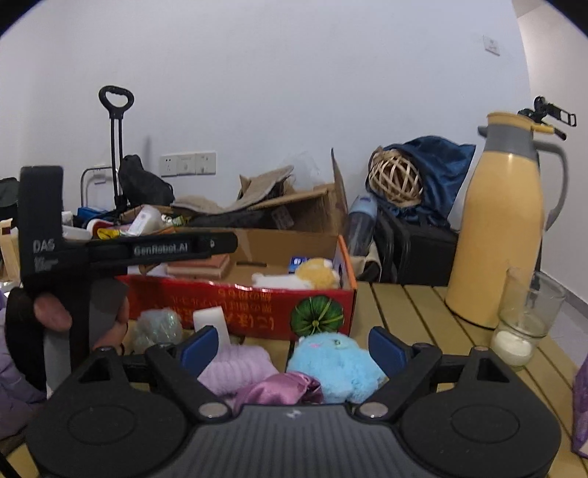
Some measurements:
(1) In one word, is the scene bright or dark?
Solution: Bright
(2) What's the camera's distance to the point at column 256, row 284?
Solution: 0.352 meters.
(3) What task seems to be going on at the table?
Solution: Handling or sorting assorted objects
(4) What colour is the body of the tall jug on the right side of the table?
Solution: Yellow with grey
